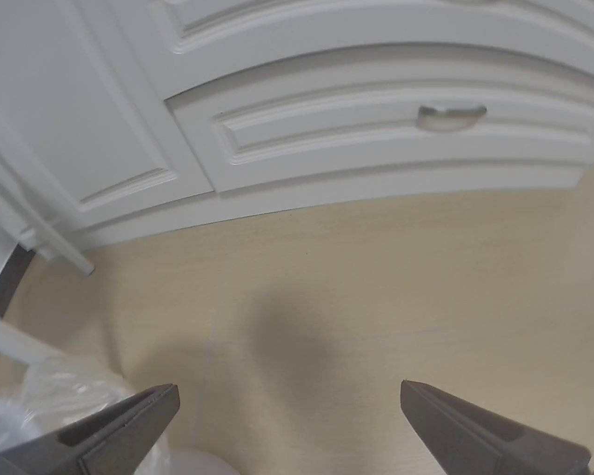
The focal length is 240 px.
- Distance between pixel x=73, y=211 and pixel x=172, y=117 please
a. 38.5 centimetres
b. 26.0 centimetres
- a. 38.5 centimetres
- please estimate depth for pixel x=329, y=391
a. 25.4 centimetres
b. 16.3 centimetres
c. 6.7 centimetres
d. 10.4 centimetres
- a. 25.4 centimetres
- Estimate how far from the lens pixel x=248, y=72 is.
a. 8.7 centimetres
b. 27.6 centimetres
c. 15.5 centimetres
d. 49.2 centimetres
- b. 27.6 centimetres
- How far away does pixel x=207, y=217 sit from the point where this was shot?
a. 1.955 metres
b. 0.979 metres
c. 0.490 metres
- c. 0.490 metres
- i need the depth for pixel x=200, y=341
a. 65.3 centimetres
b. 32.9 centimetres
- b. 32.9 centimetres
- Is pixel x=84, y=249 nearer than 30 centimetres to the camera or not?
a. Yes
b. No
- b. No
